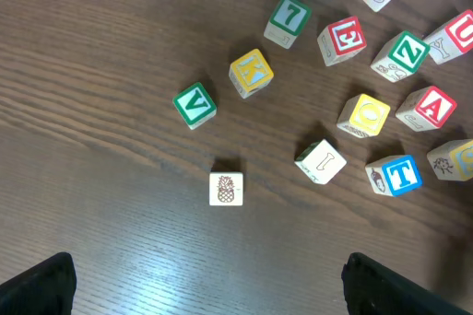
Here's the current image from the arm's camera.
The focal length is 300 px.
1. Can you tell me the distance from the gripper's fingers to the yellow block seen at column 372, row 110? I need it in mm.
245 millimetres
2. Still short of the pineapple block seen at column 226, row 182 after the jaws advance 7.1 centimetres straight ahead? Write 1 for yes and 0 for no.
1
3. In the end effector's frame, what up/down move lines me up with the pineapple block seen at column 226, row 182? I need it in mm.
down: 61 millimetres
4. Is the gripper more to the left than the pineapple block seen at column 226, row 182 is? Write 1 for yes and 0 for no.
1
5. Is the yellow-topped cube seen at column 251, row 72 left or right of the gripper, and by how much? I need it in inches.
right: 1.6 inches
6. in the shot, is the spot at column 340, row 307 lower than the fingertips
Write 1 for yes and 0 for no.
1
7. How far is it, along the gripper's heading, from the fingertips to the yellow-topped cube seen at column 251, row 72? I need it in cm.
21.1 centimetres
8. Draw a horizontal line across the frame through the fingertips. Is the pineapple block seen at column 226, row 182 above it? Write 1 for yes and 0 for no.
1
